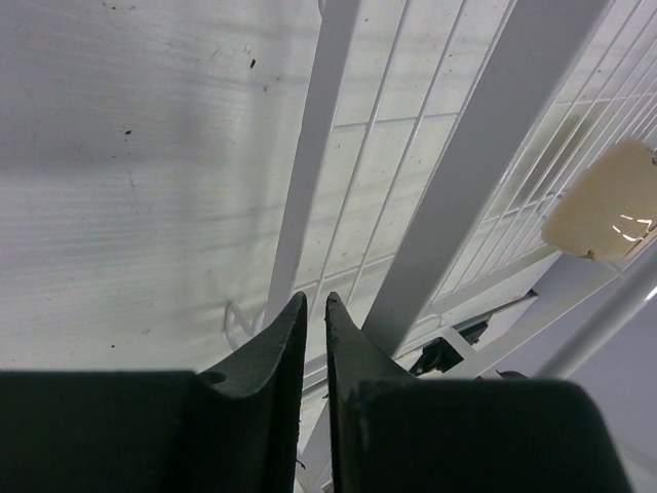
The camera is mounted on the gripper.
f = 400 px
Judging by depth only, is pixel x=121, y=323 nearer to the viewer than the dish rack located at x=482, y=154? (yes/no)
No.
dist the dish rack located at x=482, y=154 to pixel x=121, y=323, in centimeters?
18.7 cm.
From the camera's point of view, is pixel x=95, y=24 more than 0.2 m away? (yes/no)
No.
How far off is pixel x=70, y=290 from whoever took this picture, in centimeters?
17.0 cm.
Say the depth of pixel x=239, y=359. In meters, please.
0.087 m.
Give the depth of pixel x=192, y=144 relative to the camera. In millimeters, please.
159 mm.
